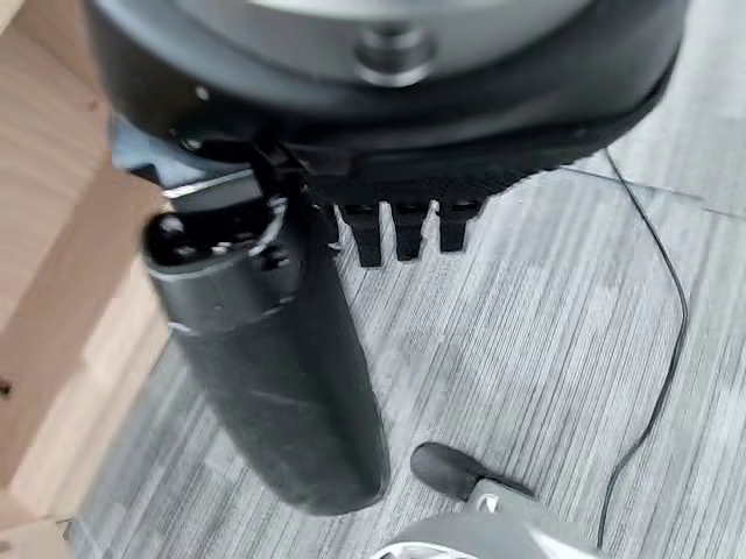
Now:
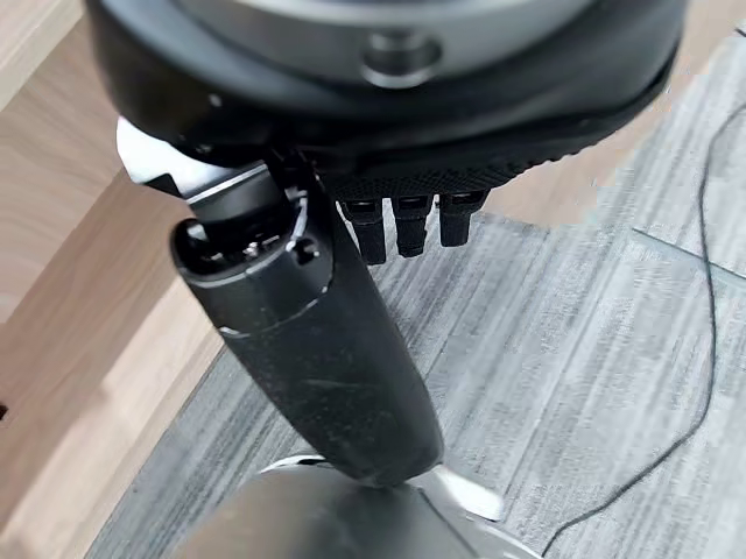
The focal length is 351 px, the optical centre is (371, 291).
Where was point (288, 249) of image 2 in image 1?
moved
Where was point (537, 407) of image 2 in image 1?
[439, 330]
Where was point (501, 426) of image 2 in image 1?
[410, 351]
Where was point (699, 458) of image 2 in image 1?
[584, 355]
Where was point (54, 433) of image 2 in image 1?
[46, 398]
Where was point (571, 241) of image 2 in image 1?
hidden
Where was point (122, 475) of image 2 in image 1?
[103, 427]
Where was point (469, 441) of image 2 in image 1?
[383, 367]
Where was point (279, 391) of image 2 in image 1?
on the gripper
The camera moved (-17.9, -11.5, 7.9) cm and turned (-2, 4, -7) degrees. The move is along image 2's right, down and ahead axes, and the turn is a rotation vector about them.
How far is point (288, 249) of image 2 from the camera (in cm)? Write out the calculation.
Same point in image 1: it moved, so can't triangulate
Depth by eye ~ 6.7 cm
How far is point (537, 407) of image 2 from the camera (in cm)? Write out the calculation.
Same point in image 1: (439, 330)
Lens distortion: small
Corrected for the turn = (439, 330) rotated by (2, -4, 7) degrees = (409, 324)
Disparity in x = 409 - 537 = -128 px
Pixels from centre = 409 - 371 = 38 px
Depth = (focal length * move right - pixels from centre * move ahead) / disparity = (351 * (-17.9) - 38 * 7.9) / (-128) = (-6282.9 - 300.2) / (-128) = -6583.1 / (-128) = 51.4 cm
